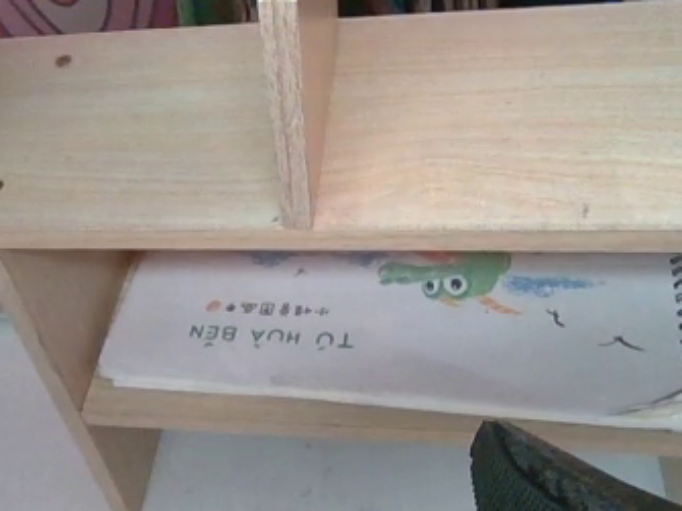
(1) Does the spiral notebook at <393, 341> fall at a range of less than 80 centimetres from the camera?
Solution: Yes
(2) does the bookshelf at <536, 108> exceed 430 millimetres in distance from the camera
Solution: No
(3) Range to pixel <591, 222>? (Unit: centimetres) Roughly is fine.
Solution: I'd say 29 centimetres.
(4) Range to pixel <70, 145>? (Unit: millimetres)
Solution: I'd say 341 millimetres.
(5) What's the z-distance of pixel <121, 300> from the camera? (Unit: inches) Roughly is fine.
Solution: Somewhere near 17 inches.
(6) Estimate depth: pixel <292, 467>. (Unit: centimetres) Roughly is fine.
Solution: The camera is 50 centimetres from pixel <292, 467>.
